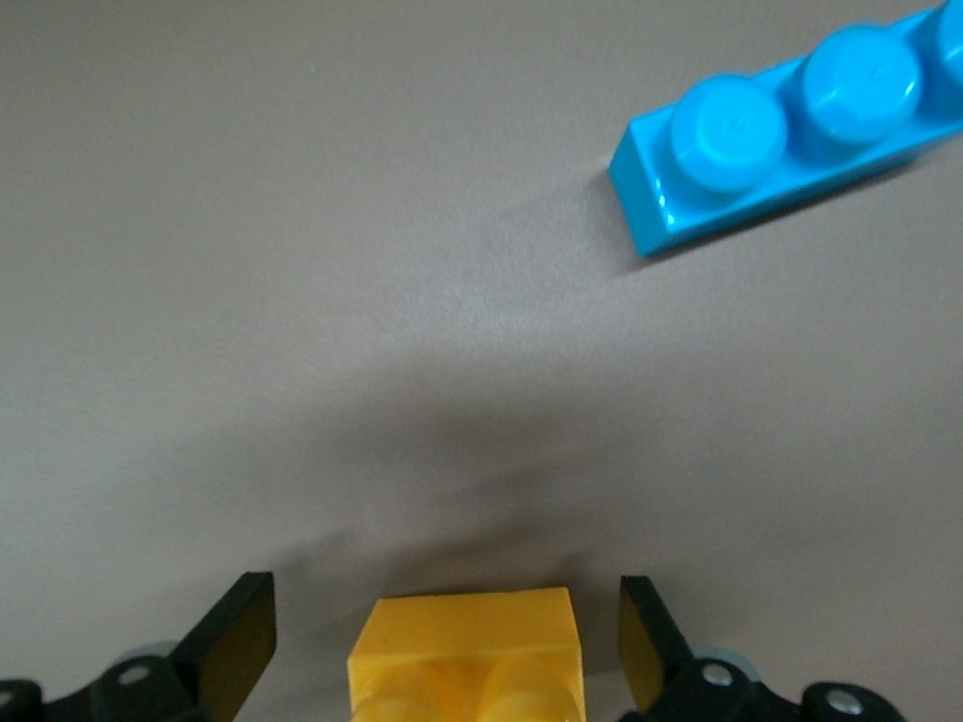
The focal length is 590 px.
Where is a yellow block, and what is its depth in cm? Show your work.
Location: (453, 658)
Endpoints: (351, 655), (580, 655)
Span in the image = 580 - 351 = 229 px
True span ≈ 6.2 cm
Depth = focal length × true span / span in the image = 590 × 6.2 / 229 = 16.0 cm
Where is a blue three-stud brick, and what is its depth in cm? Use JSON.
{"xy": [744, 149], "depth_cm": 13.0}
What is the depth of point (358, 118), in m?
0.187
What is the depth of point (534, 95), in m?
0.185
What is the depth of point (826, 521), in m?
0.185
